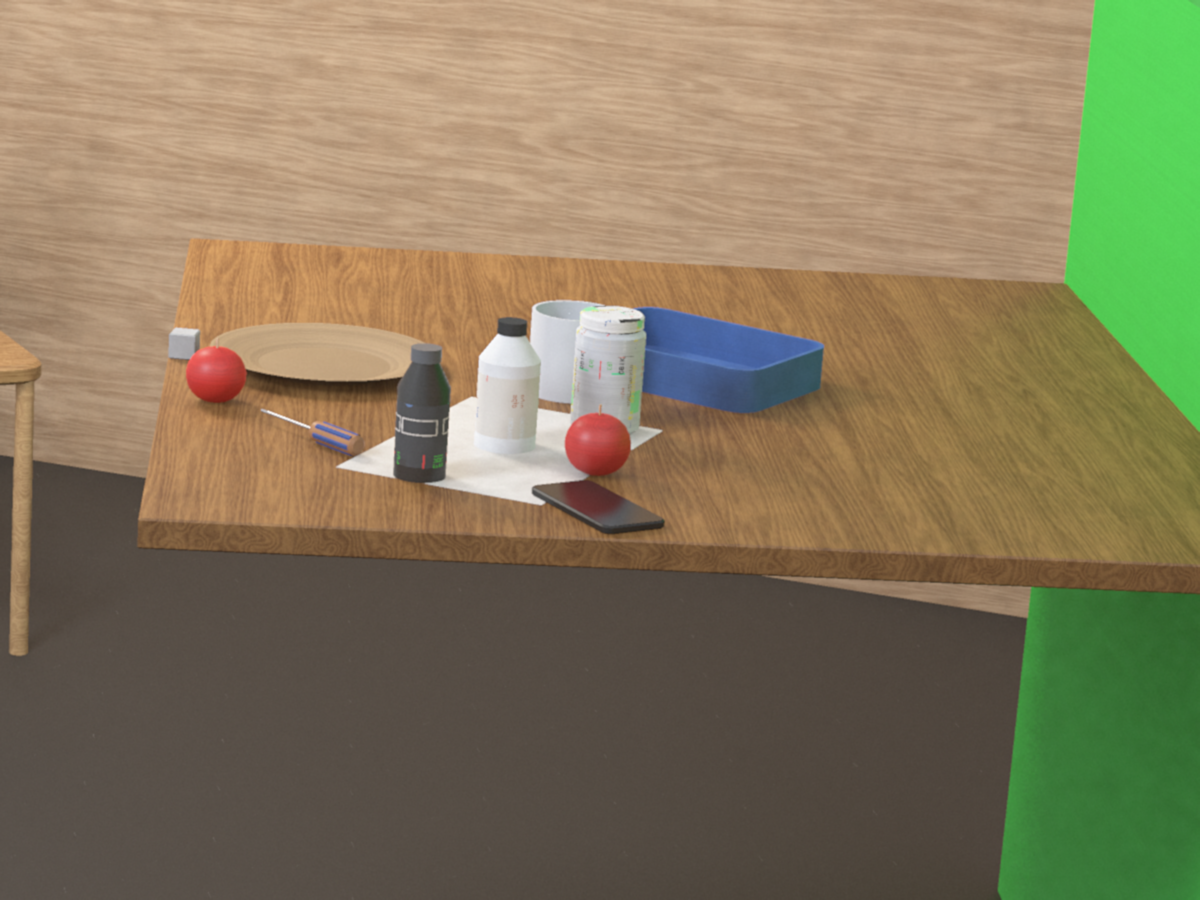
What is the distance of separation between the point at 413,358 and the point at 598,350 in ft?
0.856

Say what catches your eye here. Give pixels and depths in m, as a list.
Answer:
- bottle [508, 391]: 3.402 m
- phone [598, 507]: 3.233 m

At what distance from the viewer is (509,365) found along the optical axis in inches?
133.67

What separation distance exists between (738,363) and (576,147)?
6.605ft

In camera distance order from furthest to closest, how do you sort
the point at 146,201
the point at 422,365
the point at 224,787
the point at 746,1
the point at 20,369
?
the point at 146,201, the point at 746,1, the point at 20,369, the point at 224,787, the point at 422,365

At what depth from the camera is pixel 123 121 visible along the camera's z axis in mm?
6024

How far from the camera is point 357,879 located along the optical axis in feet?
14.729

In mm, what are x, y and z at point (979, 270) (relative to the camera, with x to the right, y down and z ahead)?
(625, -296, 5633)

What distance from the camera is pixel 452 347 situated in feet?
12.539

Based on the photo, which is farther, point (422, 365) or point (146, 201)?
point (146, 201)

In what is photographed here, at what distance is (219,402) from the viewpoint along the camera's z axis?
3.522 m

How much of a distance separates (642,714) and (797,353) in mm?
1484

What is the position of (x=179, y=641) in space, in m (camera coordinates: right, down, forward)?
(-0.657, 0.299, 5.341)

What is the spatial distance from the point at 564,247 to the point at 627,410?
2363mm

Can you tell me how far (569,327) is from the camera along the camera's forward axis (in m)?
3.603

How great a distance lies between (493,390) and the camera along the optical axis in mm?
3405

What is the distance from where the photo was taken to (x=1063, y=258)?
5586 millimetres

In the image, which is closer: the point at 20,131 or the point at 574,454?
the point at 574,454
